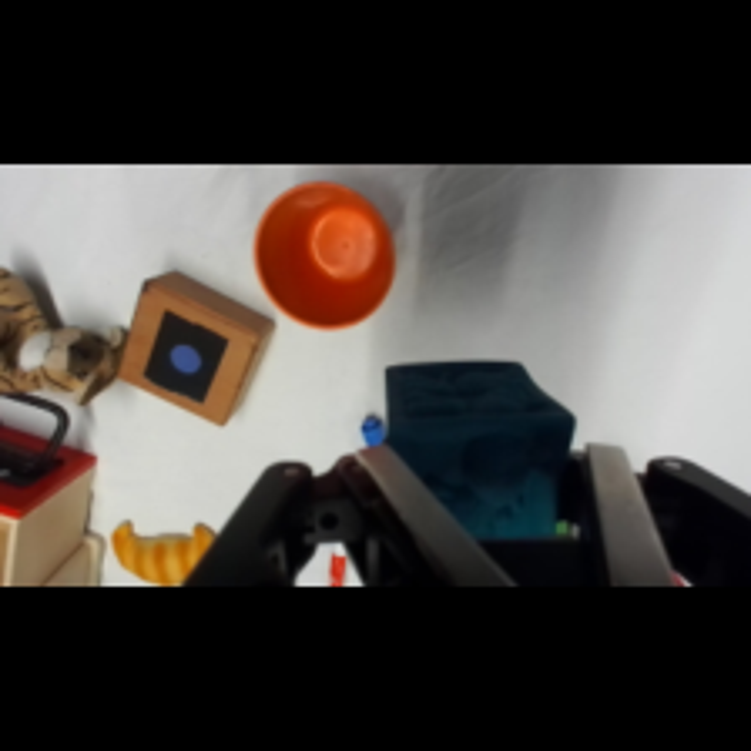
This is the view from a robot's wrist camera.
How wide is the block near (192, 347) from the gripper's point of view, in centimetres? 9.1
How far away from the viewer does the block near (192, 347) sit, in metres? 0.296
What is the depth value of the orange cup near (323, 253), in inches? 11.6
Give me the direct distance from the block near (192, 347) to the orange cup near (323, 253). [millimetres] 118
